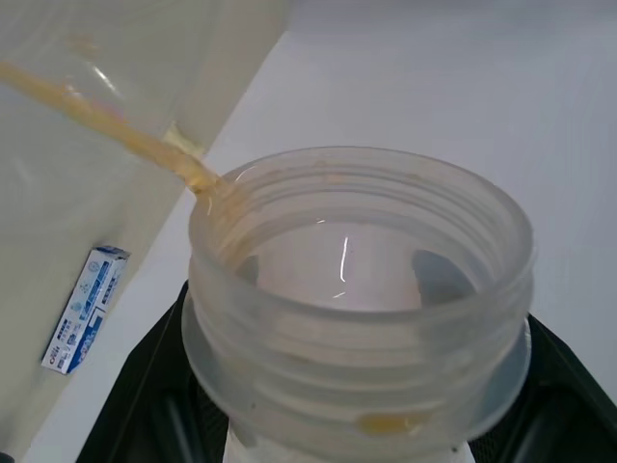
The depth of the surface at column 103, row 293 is 0.464 metres.
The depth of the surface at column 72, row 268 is 0.427 metres.
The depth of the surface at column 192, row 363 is 0.066 metres.
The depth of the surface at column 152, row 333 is 0.069 metres.
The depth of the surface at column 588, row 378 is 0.066 metres.
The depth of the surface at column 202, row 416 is 0.063 metres.
